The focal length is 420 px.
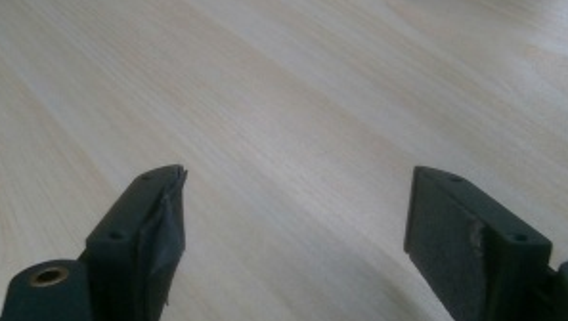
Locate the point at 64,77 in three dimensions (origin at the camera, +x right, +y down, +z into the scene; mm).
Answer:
(-100, -38, 182)

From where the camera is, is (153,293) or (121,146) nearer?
(153,293)

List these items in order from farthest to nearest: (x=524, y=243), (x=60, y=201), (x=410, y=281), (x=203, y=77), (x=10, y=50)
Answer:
(x=10, y=50), (x=203, y=77), (x=60, y=201), (x=410, y=281), (x=524, y=243)

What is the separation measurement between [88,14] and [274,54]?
0.100 metres

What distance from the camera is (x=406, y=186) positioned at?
0.143 m

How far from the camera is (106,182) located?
154mm

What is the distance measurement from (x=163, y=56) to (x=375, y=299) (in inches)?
5.21

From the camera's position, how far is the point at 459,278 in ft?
0.272

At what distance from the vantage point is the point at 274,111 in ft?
0.533

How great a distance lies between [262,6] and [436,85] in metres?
0.085

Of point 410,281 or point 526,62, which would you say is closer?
point 410,281

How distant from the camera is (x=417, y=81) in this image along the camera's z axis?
0.163 meters

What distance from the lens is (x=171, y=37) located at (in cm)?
18.8

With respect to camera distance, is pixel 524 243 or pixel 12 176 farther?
pixel 12 176

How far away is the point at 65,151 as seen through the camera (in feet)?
0.532

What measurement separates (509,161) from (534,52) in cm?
5.0

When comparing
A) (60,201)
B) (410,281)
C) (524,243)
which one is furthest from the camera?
(60,201)

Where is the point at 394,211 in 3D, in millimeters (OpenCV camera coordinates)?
(36, 17, 139)

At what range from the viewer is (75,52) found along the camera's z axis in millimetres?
189

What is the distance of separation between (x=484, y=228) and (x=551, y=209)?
77mm

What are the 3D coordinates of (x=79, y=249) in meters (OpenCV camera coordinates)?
(-0.072, 0.031, 0.142)

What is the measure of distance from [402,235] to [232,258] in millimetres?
55

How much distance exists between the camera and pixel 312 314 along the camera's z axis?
0.125m
